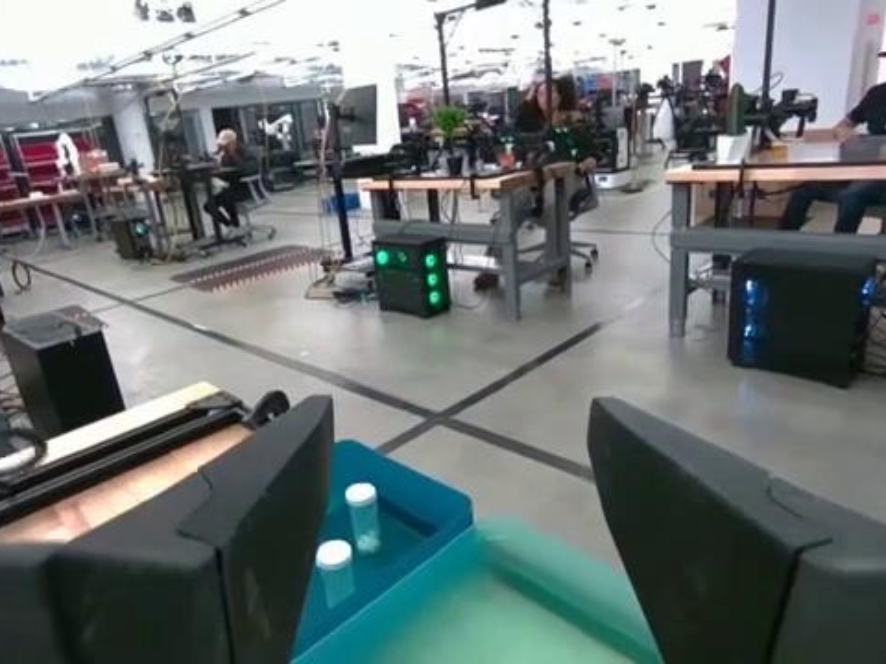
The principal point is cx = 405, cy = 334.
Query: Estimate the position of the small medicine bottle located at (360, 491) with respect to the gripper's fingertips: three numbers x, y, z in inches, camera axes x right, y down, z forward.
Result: (-1.9, 5.1, 16.8)
